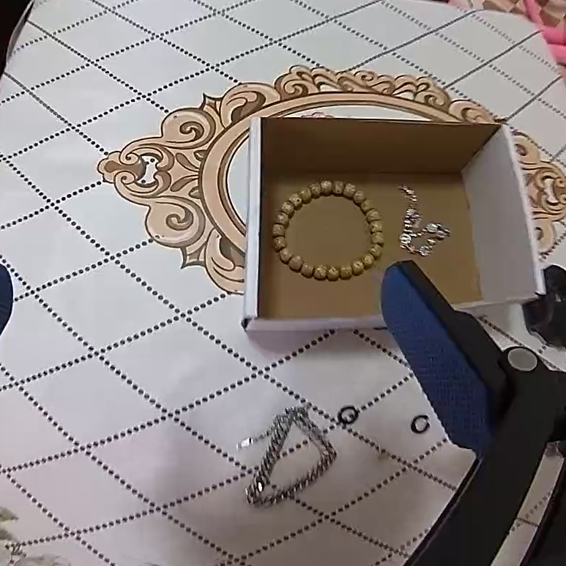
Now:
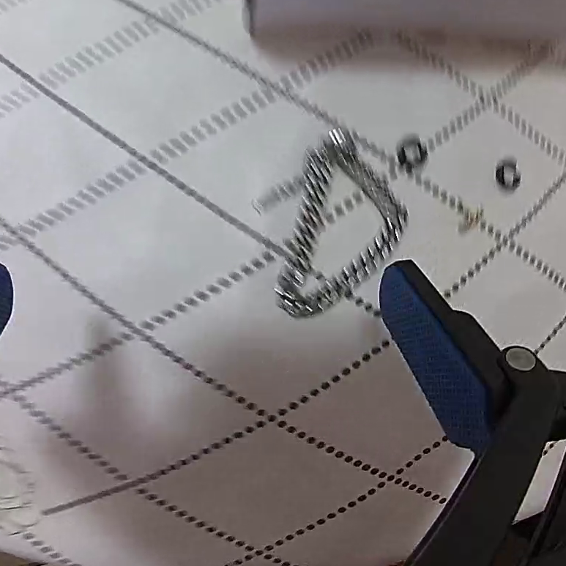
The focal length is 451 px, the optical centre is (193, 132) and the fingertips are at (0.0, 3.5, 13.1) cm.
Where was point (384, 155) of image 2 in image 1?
[328, 417]
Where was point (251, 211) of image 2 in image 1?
[235, 448]
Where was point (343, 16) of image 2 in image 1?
[312, 328]
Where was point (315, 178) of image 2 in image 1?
[277, 431]
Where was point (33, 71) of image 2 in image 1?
[89, 339]
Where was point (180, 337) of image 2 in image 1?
[183, 513]
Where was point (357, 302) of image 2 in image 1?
[297, 501]
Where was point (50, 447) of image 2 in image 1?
[95, 565]
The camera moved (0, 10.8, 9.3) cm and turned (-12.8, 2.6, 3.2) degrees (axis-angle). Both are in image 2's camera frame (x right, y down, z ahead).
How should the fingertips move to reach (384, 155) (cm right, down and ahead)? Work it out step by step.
Same point in image 1: (328, 417)
Lens distortion: too large to triangulate
Estimated depth ≈ 18.0 cm
Right of the camera ≈ 8.1 cm
Down from the camera ≈ 1.0 cm
From the fingertips = (right, down, depth) − fingertips = (8.1, 1.0, 18.0) − (0.0, 3.5, 13.1) = (8.1, -2.5, 4.9) cm
Between the fingers? no
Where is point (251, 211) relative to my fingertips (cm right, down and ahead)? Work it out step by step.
Same point in image 1: (235, 448)
Lens distortion: too large to triangulate
Estimated depth ≈ 17.5 cm
Right of the camera = (x − centre x) × depth / focal length = (251 − 193) × 17.5 / 451 = 2.3 cm
Down from the camera = (y − centre y) × depth / focal length = (211 − 132) × 17.5 / 451 = 3.1 cm
From the fingertips = (right, down, depth) − fingertips = (2.3, 3.1, 17.5) − (0.0, 3.5, 13.1) = (2.3, -0.4, 4.4) cm
Between the fingers? no
